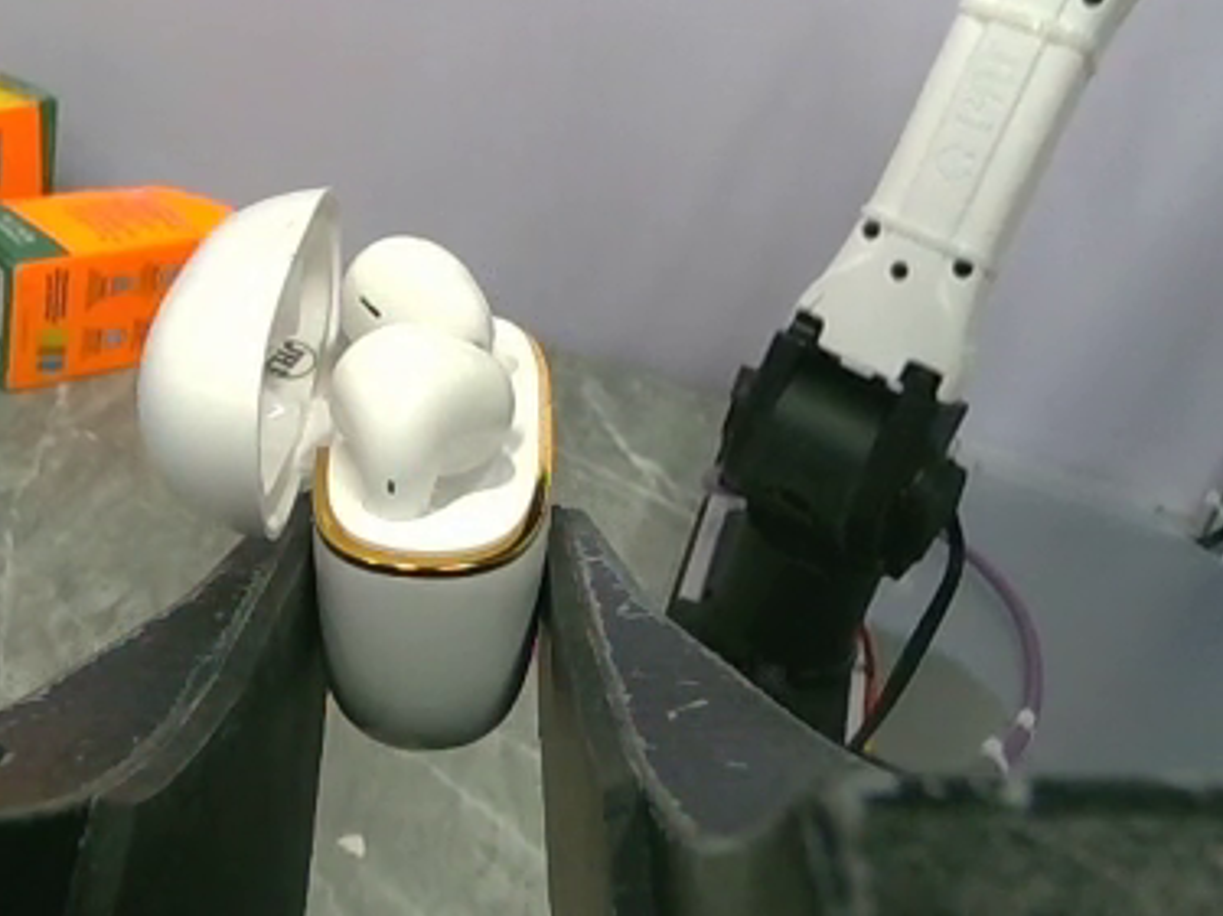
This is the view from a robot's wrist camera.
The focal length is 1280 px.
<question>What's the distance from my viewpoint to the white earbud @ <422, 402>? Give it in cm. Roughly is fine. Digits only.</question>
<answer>12</answer>
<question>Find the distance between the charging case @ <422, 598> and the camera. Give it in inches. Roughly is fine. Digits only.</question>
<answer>4</answer>
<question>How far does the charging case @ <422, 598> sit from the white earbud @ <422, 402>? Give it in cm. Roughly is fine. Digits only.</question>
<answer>2</answer>
